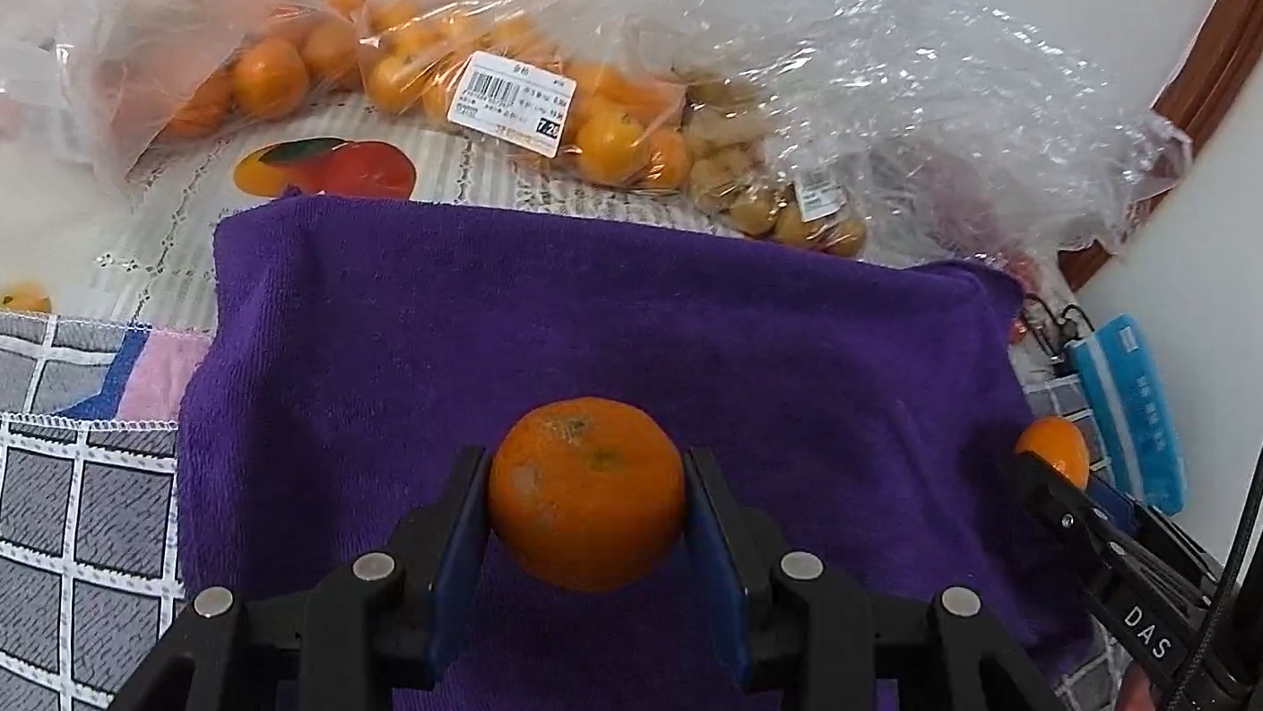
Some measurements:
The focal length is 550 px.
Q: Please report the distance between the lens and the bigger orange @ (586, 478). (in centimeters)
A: Maybe 9.6 centimeters.
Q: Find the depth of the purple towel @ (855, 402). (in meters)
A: Estimated at 0.218 meters.
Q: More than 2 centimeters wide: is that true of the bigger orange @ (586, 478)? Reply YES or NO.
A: YES
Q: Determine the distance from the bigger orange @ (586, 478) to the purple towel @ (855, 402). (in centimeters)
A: I get 16.9 centimeters.
